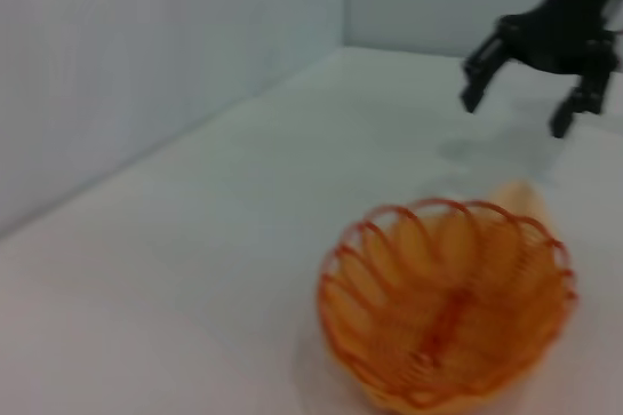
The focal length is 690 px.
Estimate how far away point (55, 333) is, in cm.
40.8
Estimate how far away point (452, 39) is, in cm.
92.7
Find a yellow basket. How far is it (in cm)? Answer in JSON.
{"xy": [445, 295], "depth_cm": 42.5}
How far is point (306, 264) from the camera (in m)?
0.475
